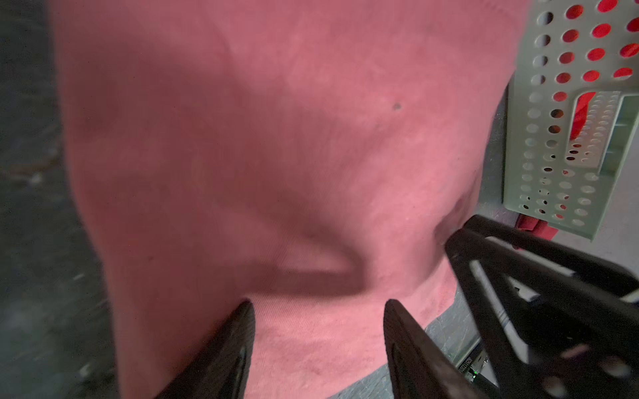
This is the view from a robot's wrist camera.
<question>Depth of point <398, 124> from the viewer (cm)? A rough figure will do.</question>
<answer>9 cm</answer>
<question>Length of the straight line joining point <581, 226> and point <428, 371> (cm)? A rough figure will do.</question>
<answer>29 cm</answer>
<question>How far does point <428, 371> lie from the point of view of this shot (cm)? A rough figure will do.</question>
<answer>6 cm</answer>
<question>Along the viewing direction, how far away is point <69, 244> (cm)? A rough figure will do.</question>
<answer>6 cm</answer>
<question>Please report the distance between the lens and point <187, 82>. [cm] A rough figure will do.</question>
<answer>6 cm</answer>
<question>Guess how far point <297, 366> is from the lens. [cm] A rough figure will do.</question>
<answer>12 cm</answer>
